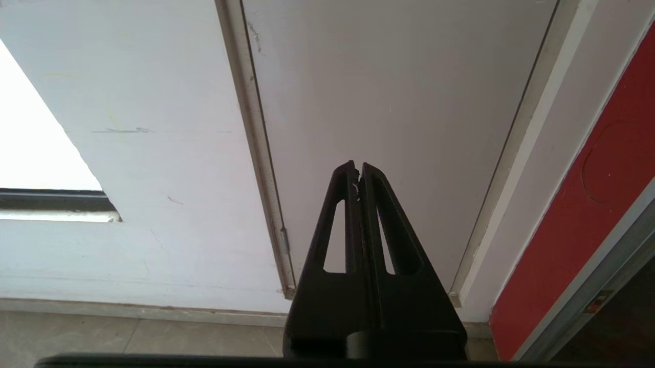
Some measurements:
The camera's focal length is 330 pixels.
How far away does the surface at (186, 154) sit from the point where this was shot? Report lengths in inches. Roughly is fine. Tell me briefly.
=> Somewhere near 29 inches.
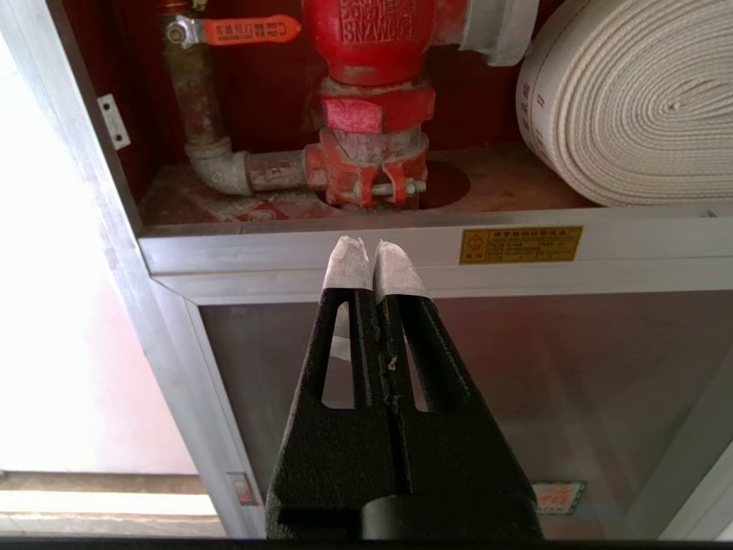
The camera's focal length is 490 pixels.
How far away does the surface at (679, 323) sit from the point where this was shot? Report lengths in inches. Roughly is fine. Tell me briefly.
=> Somewhere near 18 inches.
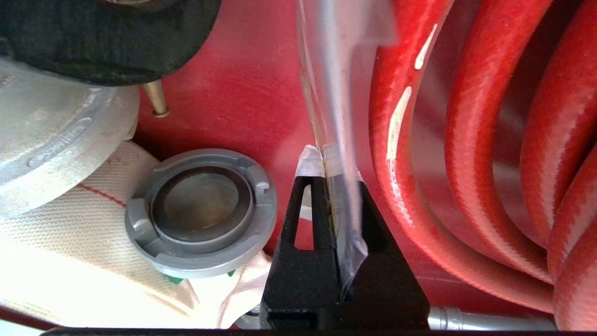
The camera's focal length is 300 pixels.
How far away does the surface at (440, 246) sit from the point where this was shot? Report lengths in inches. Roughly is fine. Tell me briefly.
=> Somewhere near 7 inches.
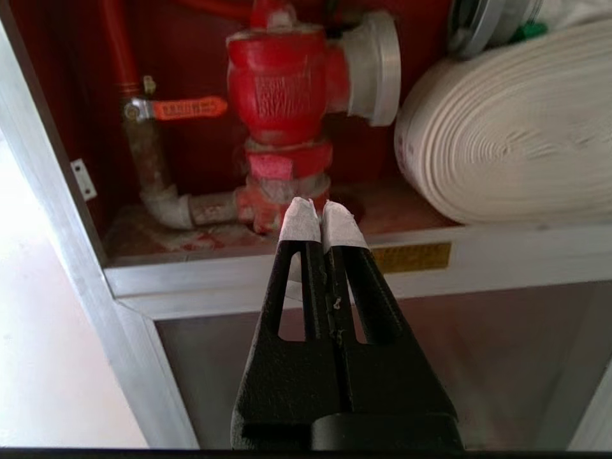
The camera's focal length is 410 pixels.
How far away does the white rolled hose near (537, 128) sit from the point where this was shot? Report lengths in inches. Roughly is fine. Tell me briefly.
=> Somewhere near 16 inches.
